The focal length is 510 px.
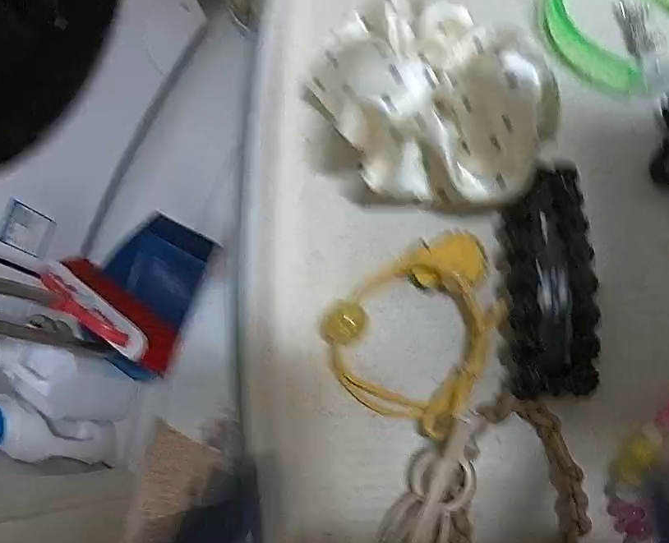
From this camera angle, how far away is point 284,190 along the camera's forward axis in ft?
0.608

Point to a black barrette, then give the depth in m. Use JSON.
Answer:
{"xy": [551, 288], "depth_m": 0.145}

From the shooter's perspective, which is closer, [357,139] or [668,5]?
[357,139]

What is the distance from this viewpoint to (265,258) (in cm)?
16.6

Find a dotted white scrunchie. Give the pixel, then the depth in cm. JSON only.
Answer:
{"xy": [444, 124], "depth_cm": 14.4}

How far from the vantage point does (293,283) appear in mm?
175

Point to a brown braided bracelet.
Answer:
(518, 502)

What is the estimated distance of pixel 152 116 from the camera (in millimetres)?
953

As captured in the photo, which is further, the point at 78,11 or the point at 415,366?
the point at 78,11

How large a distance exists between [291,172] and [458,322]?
0.082 metres

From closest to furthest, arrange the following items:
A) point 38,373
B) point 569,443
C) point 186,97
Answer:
1. point 569,443
2. point 38,373
3. point 186,97

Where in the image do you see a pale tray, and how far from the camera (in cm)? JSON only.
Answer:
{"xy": [255, 255], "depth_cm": 15.6}

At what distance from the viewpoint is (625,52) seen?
0.565 feet

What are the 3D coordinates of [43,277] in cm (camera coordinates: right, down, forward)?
(-45.0, -0.3, 68.4)

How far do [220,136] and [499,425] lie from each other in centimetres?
85.9

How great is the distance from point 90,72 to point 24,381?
48.1 centimetres

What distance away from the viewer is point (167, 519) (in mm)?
173

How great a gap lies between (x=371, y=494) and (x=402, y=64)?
13.4 cm

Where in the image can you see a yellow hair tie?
(411, 329)

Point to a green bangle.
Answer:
[633, 25]

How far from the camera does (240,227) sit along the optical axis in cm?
15.1

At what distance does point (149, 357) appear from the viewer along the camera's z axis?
648 millimetres

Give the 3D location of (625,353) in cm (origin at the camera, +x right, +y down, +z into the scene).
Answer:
(9.4, 2.6, 14.3)
